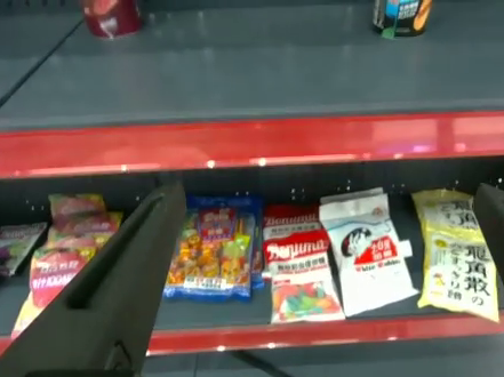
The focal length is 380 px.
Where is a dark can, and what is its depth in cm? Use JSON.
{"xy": [404, 24], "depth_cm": 43.8}
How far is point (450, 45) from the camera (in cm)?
43.3
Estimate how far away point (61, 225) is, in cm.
77.6
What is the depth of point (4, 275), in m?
0.725
